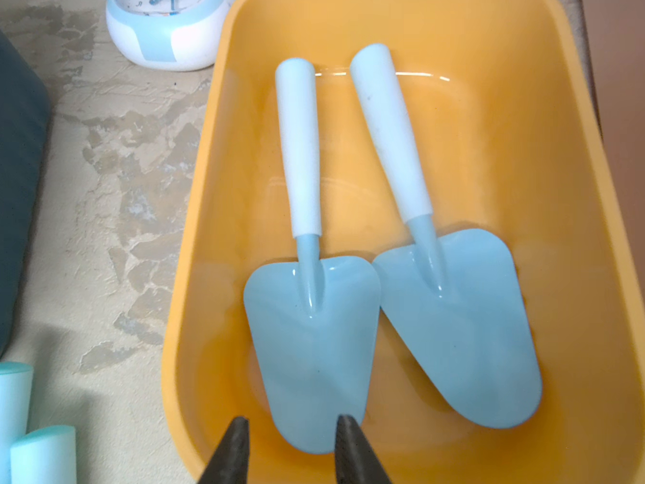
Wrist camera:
Input: Would the pale blue shovel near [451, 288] sit on the right once the photo is rotated through 180 degrees?
A: yes
B: no
Output: B
Input: To blur out the pale blue shovel for privacy, which half of the image can stay sharp, right or left?
A: right
B: left
Output: B
Input: Should the operator aim the camera further left or right to push the yellow plastic tub near [554, 482] out of the frame sooner?
A: right
B: left
Output: B
Input: If the gripper moves left in the camera's view, relative to the pale blue handle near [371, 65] is it heading toward it or away from it?
A: away from it
B: toward it
Output: A
